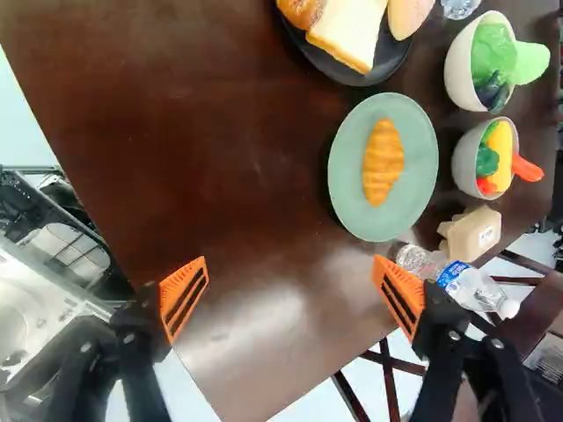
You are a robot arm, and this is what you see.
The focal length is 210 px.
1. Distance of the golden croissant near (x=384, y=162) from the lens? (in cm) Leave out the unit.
34.3
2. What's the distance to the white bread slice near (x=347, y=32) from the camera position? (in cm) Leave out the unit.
29.4
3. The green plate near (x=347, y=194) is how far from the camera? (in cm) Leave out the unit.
37.0
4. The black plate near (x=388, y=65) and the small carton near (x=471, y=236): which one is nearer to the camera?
black plate
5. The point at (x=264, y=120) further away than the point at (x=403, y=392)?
no
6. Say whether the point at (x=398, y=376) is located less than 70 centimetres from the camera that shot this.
no
